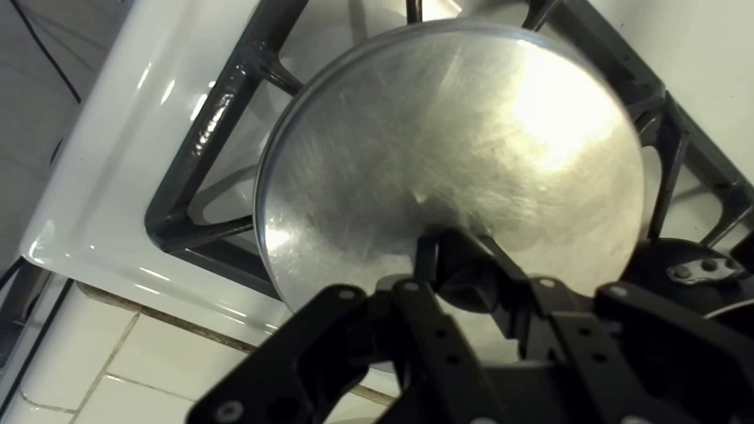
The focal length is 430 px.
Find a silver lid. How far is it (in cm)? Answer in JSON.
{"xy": [459, 127], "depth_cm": 15.4}
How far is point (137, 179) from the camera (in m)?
0.25
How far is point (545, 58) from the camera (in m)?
0.15
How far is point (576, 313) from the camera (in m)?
0.11
